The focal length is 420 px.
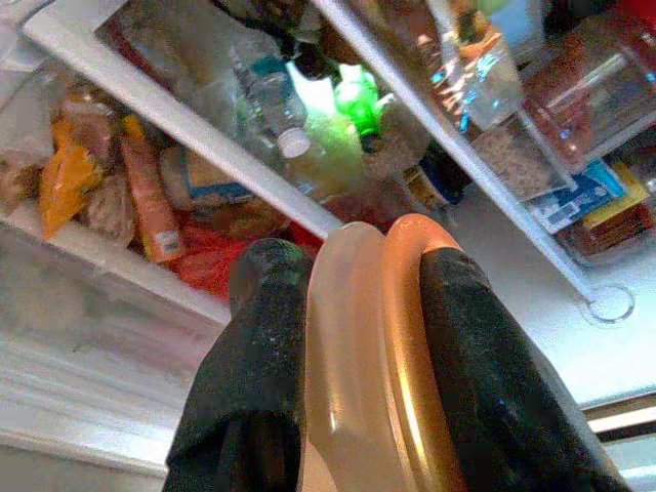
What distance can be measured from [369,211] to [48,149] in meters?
0.391

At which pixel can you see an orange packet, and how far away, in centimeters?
[67,173], 40.9 centimeters

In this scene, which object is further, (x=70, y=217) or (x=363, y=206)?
(x=363, y=206)

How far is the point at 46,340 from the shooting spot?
0.608 metres

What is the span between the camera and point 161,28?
1.552 ft

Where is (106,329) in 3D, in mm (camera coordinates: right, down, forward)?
(-328, 123, 604)

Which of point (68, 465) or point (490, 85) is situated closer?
point (490, 85)

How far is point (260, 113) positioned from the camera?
0.428m

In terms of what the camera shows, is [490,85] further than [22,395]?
No

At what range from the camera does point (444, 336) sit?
2.74 inches

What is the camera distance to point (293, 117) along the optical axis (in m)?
0.412

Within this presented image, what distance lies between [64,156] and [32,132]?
31 mm

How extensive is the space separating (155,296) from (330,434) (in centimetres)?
50.0

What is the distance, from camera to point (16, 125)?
14.25 inches

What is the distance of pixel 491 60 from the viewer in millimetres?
275

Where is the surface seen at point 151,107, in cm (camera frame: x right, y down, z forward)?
(-13.9, -10.7, 32.1)

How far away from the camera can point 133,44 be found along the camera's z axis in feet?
1.531

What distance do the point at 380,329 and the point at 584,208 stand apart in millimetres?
411
